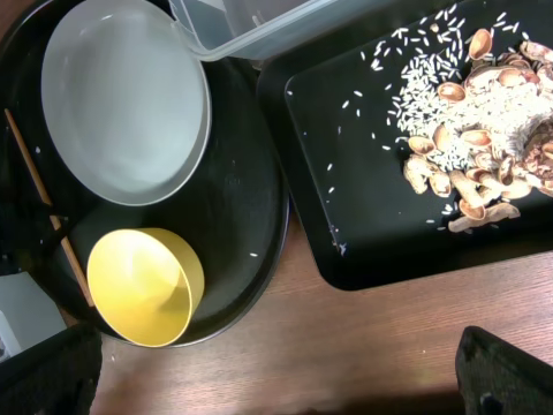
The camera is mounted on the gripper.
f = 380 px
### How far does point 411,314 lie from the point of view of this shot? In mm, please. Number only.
328

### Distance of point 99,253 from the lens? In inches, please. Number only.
14.3

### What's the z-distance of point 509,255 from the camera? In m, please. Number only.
0.265

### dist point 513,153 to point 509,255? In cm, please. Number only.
7.2

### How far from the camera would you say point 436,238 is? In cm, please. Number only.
30.2

